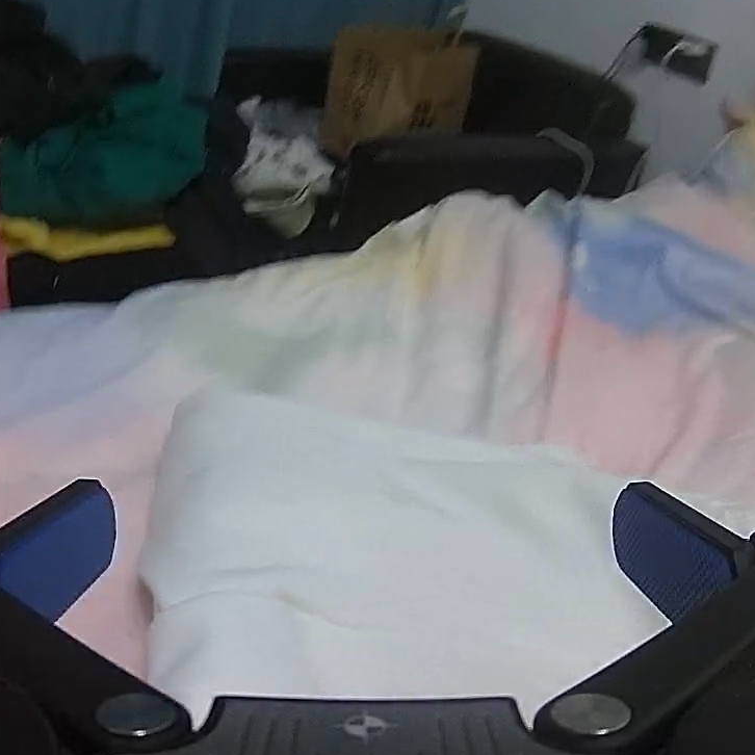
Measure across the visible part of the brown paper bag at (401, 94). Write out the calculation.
Real size ≈ 30.5 cm
Edge pixels: (327, 83), (467, 104)
Size in the image = √((467 − 327)² + (104 − 83)²) = 142 px
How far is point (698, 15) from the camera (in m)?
1.391
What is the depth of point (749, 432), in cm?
63.9
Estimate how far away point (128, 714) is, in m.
0.061
